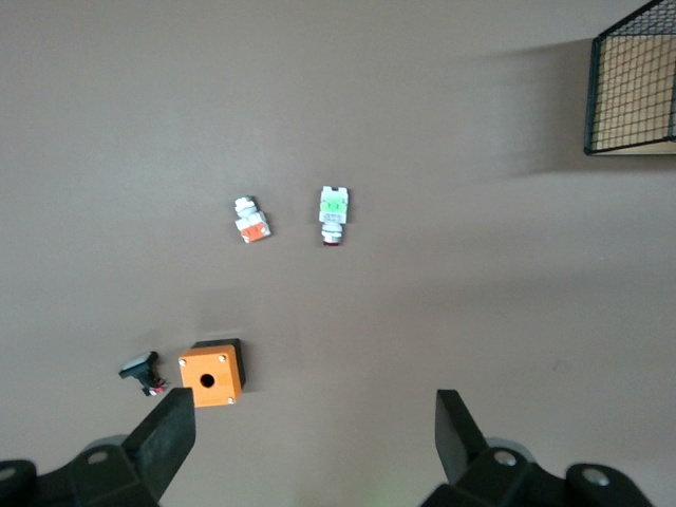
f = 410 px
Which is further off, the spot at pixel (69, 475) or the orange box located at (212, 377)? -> the orange box located at (212, 377)
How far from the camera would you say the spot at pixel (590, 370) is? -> Its depth is about 24.8 inches.
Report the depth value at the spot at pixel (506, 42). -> 22.1 inches, roughly.
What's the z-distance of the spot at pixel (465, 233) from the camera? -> I'd say 23.7 inches.
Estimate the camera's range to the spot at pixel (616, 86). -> Around 21.1 inches.
